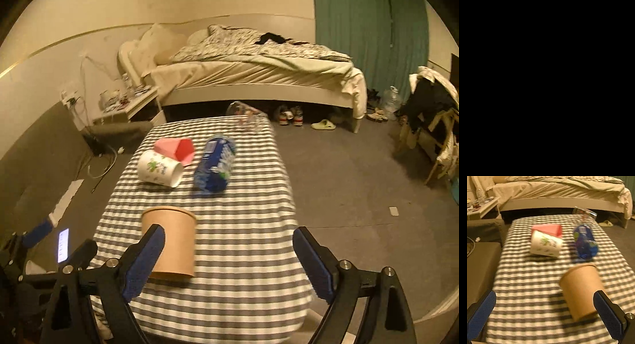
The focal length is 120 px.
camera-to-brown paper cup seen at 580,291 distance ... 20 cm
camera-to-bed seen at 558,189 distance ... 121 cm
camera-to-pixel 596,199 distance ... 126 cm
